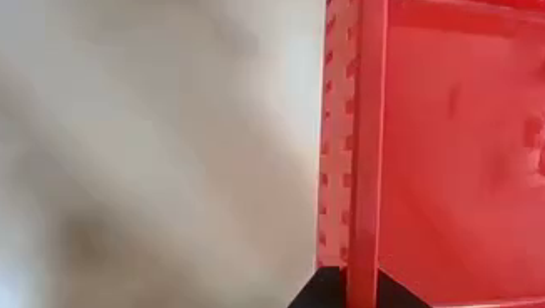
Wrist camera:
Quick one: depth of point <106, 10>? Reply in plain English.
From where the picture was taken, point <106, 10> is about 25 cm away.

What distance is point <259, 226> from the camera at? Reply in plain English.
Seen from the camera, point <259, 226> lies at a depth of 25 cm.

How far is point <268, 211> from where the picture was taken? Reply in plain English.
Along the camera's viewing axis, point <268, 211> is 25 cm out.

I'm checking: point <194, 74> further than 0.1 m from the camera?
Yes

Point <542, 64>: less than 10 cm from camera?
No

